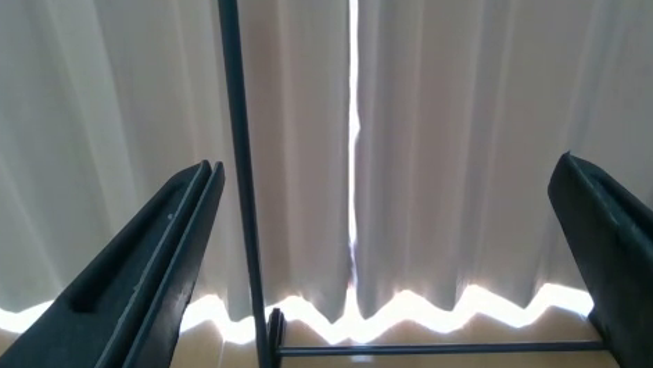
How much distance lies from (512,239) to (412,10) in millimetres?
516

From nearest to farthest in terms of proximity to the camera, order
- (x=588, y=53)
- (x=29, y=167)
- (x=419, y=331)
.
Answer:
(x=588, y=53)
(x=29, y=167)
(x=419, y=331)

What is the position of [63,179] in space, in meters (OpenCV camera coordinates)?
(-0.501, -0.008, 0.893)

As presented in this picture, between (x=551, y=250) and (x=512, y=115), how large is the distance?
339 mm

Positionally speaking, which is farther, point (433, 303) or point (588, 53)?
point (433, 303)

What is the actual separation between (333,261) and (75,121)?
0.550m

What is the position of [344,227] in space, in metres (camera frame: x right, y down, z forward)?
(0.037, 0.084, 0.902)

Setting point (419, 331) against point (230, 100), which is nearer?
point (230, 100)

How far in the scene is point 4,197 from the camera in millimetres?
900

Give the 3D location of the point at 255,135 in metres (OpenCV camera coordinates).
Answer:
(-0.127, -0.089, 0.842)

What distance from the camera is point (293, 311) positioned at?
3.432 feet

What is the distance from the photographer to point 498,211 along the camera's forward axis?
915mm

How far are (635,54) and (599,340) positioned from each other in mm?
600

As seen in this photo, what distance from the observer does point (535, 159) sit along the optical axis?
842 mm

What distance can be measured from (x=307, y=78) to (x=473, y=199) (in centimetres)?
40.4

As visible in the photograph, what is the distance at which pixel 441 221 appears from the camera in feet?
2.994

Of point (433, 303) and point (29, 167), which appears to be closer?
point (29, 167)

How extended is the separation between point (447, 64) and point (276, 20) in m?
0.295

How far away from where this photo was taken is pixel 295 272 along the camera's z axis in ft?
3.327

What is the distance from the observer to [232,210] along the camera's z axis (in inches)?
35.07

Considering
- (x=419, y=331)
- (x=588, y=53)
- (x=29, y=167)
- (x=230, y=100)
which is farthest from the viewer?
(x=419, y=331)

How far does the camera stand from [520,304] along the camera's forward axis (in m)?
1.005

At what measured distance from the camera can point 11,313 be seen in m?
1.064
